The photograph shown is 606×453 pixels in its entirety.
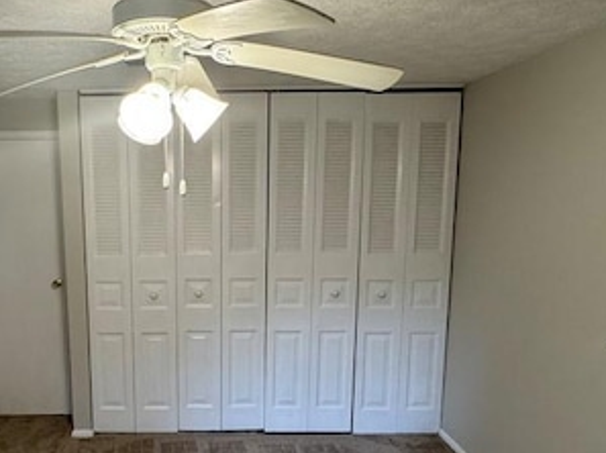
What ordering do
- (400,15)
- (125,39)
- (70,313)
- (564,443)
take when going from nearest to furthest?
(125,39)
(400,15)
(564,443)
(70,313)

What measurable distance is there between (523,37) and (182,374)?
245 centimetres

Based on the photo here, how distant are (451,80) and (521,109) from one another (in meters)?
0.53

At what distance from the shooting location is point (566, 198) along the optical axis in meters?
2.59

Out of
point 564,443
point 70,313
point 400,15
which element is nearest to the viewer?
point 400,15

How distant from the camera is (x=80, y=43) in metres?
2.13

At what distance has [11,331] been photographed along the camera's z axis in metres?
3.36

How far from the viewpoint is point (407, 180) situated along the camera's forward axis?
350 cm

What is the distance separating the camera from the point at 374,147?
3444mm

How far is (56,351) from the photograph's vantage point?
343 centimetres

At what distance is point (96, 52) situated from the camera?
226 centimetres

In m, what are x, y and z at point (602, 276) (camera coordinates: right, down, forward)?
(1.08, 0.20, 2.35)

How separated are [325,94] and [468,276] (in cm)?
131

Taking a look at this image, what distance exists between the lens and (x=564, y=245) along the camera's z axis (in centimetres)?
258

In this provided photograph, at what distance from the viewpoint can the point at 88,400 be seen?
3.23 metres

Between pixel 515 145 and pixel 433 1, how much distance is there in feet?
4.01

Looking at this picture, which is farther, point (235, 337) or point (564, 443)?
point (235, 337)

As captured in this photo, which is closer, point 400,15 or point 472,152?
point 400,15

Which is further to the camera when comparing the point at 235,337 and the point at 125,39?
the point at 235,337

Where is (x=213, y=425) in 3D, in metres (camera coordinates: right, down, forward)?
(-0.59, 1.27, 3.40)

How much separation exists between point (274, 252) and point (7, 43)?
1.87m

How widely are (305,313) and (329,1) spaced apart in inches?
78.8

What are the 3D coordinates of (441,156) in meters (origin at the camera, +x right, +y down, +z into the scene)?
(0.75, -0.39, 3.53)
